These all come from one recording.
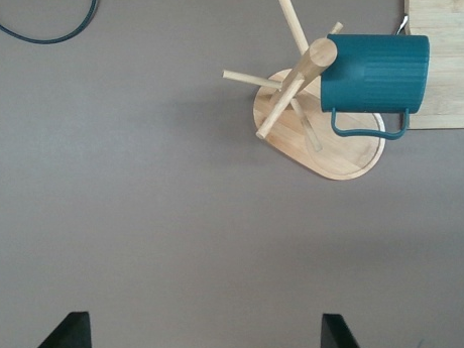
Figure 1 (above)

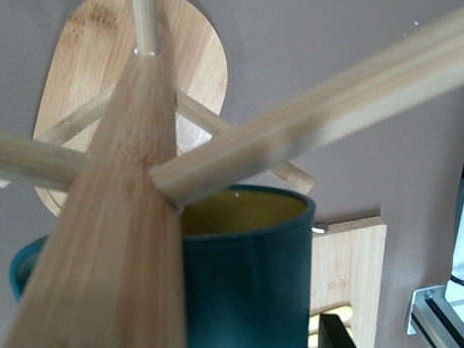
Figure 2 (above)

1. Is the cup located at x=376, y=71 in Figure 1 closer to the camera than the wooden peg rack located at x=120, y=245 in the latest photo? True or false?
false
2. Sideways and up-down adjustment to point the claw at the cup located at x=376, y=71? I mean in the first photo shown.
5.7 inches to the right, then 6.0 inches up
